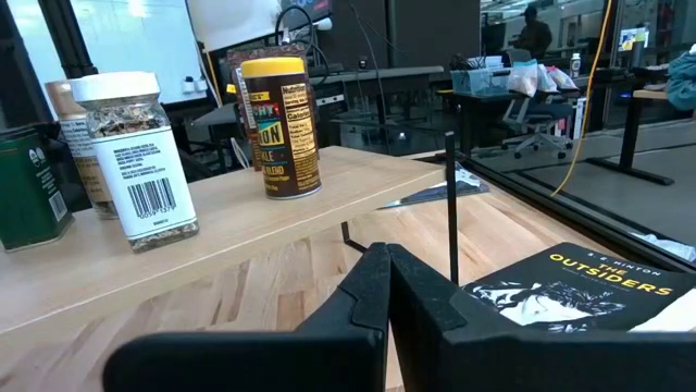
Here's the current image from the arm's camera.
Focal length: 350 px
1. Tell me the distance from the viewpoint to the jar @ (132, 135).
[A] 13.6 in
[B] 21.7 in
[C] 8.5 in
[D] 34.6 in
[C] 8.5 in
